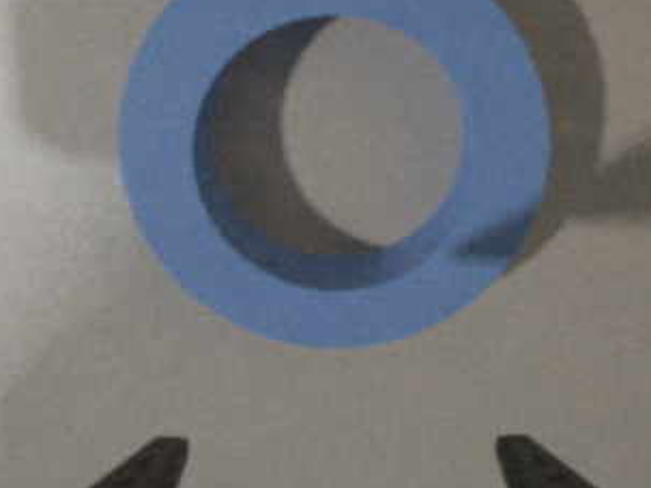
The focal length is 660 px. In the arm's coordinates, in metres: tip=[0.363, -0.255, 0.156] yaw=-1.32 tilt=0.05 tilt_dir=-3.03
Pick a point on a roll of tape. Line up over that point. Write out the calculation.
Roll of tape: at (269, 267)
Spot straight below the gripper: (346, 249)
Gap right in the picture ~ -0.022 m
Gap up in the picture ~ 0.003 m
Picture right, in the arm's axes = (cos(yaw), sin(yaw)) = (cos(-1.32), sin(-1.32)) = (0.248, -0.969)
Picture up, in the arm's axes = (-sin(yaw), cos(yaw)) = (0.969, 0.248)
Move = gap right * picture right + gap up * picture up = -0.022 * (0.248, -0.969) + 0.003 * (0.969, 0.248) = (-0.003, 0.022) m
New position = tip + move = (0.363, -0.255) + (-0.003, 0.022) = (0.360, -0.233) m
Distance to move = sqrt((-0.003)**2 + 0.022**2) = 0.022 m
Lined up to begin with (within 0.02 m)? 0.022 >= 0.02, so no
